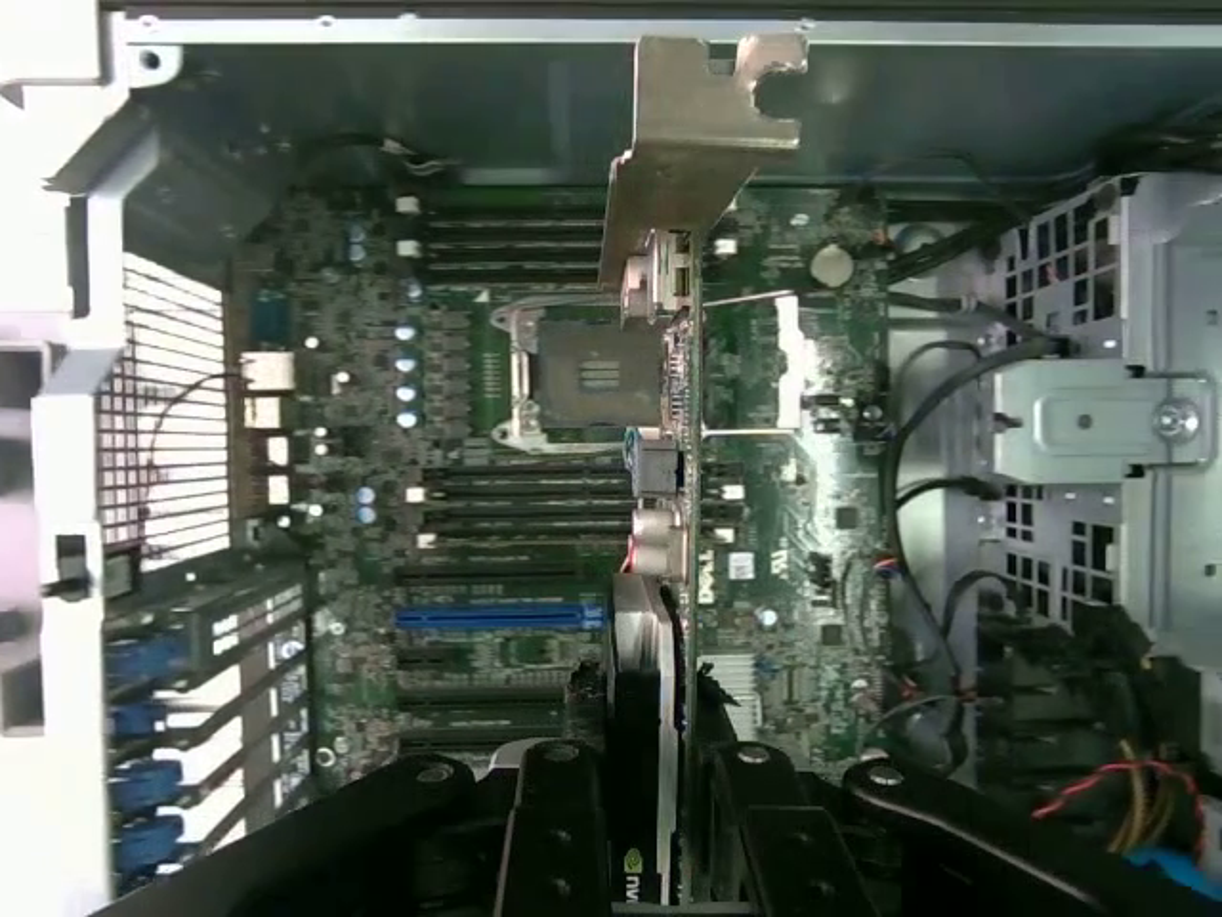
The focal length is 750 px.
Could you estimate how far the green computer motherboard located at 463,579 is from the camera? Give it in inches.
roughly 14.3 in

